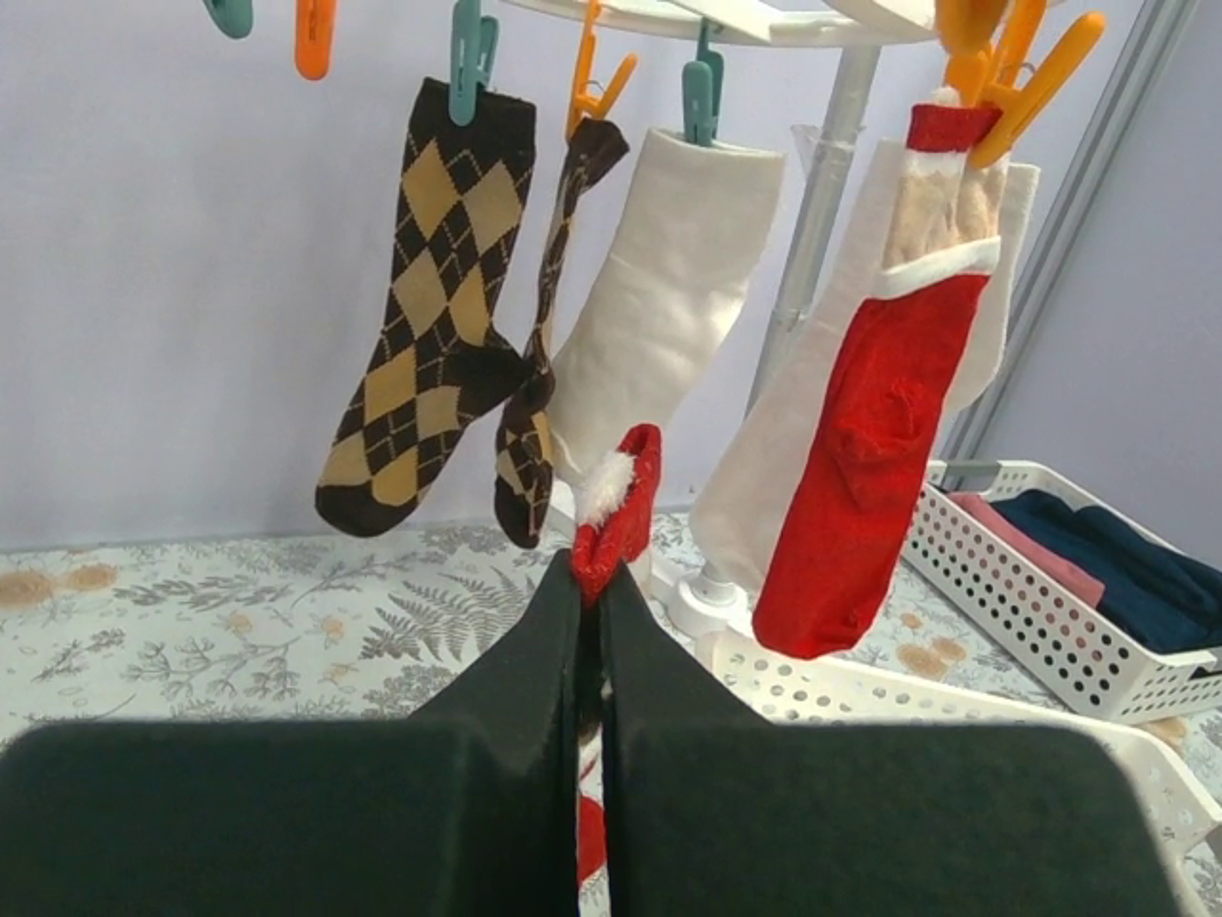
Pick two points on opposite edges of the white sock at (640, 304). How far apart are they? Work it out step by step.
True span: about 8.1 cm
Endpoints: (595, 285), (722, 338)
Span in the image = sqrt((722 - 595)^2 + (338 - 285)^2) = 138 px
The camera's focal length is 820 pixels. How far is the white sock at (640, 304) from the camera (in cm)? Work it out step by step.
Distance = focal length * true span / span in the image = 820 * 8.1 / 138 = 48.1 cm
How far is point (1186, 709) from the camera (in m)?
0.662
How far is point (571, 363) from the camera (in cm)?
51.0
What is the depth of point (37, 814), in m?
0.032
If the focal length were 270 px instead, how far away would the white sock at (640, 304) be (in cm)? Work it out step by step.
Distance = focal length * true span / span in the image = 270 * 8.1 / 138 = 15.8 cm
